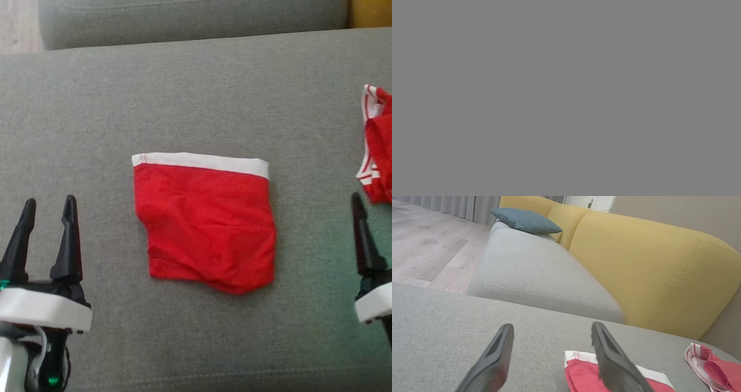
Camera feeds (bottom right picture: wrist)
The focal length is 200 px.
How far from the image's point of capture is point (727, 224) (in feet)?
2.87

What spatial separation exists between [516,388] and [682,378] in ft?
1.03

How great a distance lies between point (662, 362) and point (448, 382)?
0.38m

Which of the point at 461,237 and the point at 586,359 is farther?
the point at 461,237

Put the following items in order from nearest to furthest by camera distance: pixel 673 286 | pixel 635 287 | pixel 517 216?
pixel 673 286, pixel 635 287, pixel 517 216

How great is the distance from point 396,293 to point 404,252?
4.387ft

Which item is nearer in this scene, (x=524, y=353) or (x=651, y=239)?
(x=524, y=353)

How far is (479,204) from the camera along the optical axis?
3.33 metres

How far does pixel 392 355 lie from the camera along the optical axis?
210 millimetres

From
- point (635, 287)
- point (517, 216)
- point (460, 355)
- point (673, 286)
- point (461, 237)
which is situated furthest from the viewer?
point (461, 237)

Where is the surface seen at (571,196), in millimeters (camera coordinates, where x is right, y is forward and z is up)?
(78, 3071, 1446)

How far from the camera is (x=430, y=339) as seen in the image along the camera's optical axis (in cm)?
25.2

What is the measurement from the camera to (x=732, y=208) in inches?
34.44

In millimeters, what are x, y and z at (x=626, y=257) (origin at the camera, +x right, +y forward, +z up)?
(265, 927, 163)

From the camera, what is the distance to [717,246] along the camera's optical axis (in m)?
0.68

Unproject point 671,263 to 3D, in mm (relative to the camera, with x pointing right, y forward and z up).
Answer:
(350, 698, 101)

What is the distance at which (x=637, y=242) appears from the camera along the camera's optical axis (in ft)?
2.92

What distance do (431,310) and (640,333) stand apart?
18.62 inches

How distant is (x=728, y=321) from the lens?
766 mm

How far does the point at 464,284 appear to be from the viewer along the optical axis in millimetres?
1220

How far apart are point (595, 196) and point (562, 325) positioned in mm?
2184

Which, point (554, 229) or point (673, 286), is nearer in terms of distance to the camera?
point (673, 286)

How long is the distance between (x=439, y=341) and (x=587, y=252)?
1156 millimetres
